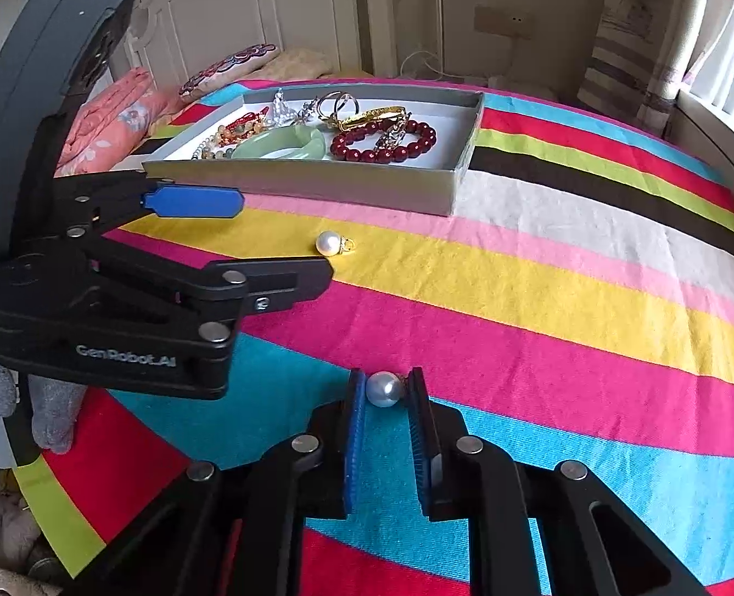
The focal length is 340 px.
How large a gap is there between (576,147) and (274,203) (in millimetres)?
265

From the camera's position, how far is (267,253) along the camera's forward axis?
187mm

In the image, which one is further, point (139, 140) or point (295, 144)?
point (139, 140)

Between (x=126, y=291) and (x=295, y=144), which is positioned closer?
(x=126, y=291)

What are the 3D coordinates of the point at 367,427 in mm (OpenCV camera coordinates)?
(0, 48, 119)

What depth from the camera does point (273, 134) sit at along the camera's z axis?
0.849 feet

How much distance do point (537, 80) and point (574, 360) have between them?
3.450 ft

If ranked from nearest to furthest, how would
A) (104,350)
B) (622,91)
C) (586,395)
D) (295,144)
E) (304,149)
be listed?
(104,350), (586,395), (304,149), (295,144), (622,91)

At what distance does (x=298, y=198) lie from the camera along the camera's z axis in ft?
0.71

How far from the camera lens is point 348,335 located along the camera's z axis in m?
0.15

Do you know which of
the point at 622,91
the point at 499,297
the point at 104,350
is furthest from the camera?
the point at 622,91

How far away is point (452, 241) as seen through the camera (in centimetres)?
17.6

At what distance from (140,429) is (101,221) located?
9.6 centimetres

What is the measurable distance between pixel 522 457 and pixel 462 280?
0.09 metres

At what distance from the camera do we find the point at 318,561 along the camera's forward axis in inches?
3.48

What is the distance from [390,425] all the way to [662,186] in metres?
0.31

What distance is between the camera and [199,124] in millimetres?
300

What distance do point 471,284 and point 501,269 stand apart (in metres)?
0.02

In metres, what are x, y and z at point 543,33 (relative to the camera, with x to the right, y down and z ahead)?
(0.506, -0.785, 0.660)

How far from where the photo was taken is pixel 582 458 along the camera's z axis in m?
0.10

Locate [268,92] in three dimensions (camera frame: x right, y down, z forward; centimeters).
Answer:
(-11.9, -24.1, 33.2)

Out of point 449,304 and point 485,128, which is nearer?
point 449,304

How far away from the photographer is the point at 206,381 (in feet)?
0.27
